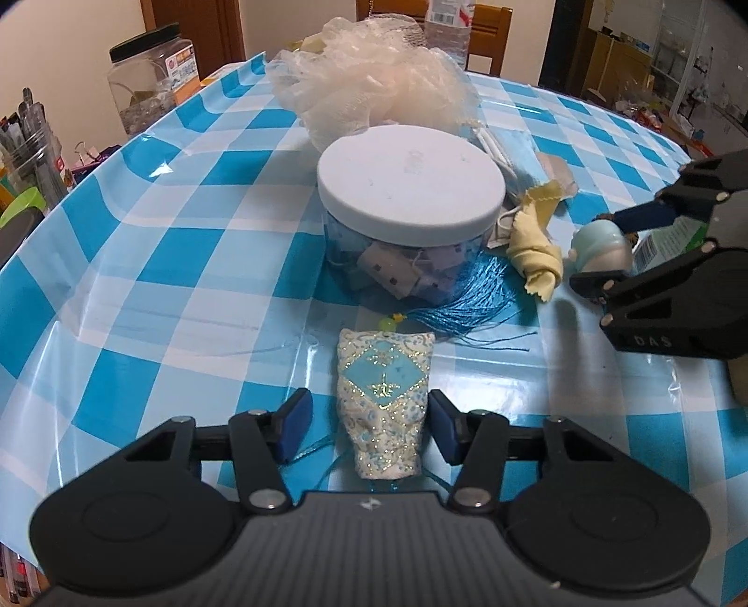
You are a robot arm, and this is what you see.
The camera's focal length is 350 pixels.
Hey, how wide's the big plastic jar @ column 411, row 199? About 3.3 inches.
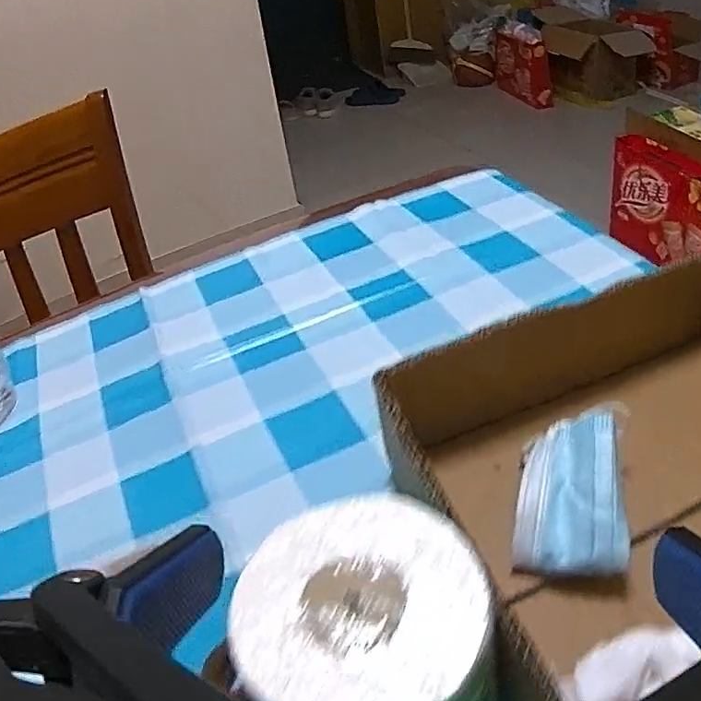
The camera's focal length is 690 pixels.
Hey, how wide's the blue face mask @ column 572, row 527? About 2.0 inches.
